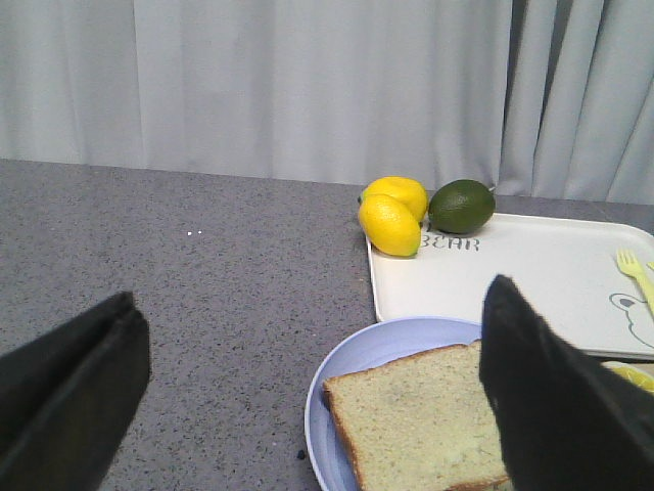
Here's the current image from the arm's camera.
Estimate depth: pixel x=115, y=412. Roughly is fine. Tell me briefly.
I'd say 88 millimeters.
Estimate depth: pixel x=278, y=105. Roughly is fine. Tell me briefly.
I'd say 696 millimeters.
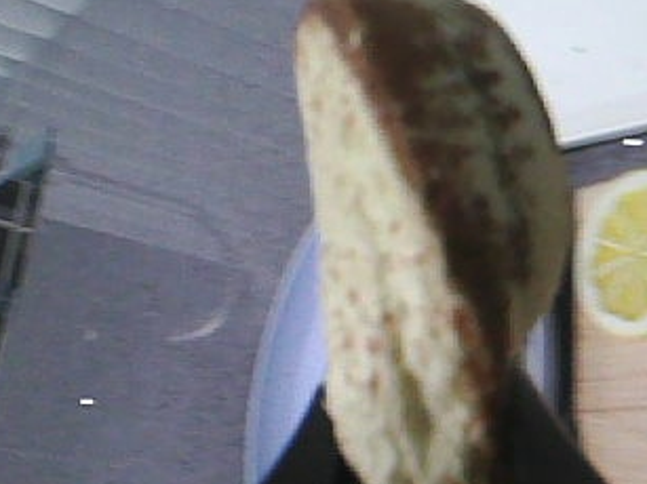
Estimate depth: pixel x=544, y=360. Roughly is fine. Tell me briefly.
I'd say 369 millimeters.
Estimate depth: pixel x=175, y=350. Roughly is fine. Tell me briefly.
I'd say 718 millimeters.
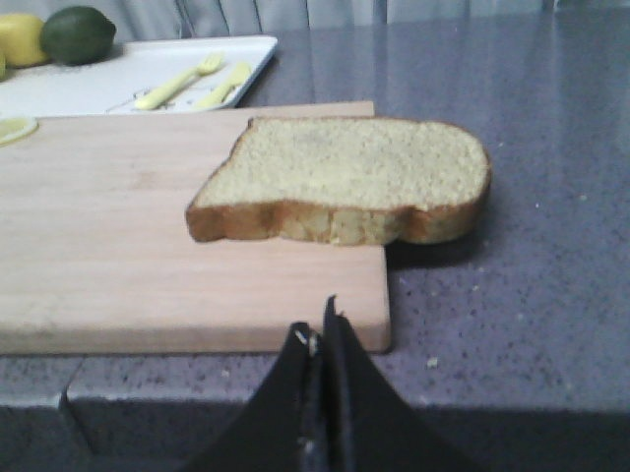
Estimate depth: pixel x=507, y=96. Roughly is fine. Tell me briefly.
I'd say 411 millimeters.
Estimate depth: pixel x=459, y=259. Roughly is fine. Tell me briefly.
I'd say 236 millimeters.
